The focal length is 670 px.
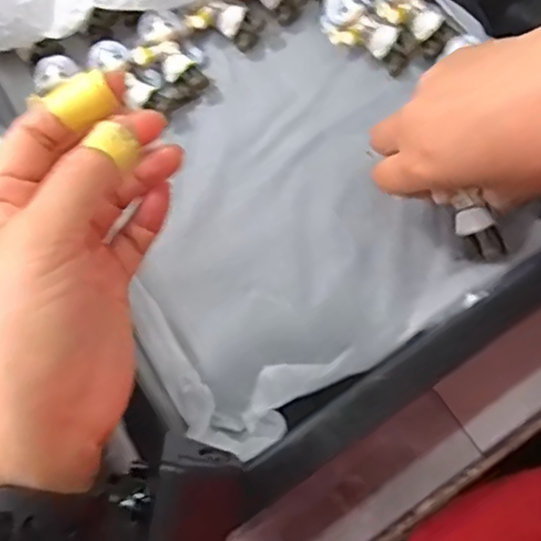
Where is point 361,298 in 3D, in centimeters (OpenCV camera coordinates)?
(4.8, 1.2, 37.6)

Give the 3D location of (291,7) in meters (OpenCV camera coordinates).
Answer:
(0.014, -0.175, 0.421)

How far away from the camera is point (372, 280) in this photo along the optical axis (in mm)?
378

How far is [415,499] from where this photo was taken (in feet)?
1.183

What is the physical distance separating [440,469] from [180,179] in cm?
20.4

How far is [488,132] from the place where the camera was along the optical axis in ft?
0.920

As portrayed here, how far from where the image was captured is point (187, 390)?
324mm

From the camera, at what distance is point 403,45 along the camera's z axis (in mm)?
407

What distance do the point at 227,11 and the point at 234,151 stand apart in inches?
3.64

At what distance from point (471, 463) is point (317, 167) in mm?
173

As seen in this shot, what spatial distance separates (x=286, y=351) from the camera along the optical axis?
1.206 feet

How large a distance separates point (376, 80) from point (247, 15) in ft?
0.304

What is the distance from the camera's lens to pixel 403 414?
37.1cm

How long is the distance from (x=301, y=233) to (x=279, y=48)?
0.130 metres

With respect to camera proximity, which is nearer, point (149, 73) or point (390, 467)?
point (390, 467)

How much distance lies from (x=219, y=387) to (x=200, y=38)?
0.218 m

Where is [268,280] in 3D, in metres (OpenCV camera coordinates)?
(-0.003, 0.003, 0.377)

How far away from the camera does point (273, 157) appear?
0.398 meters

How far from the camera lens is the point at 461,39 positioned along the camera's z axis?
0.395 metres
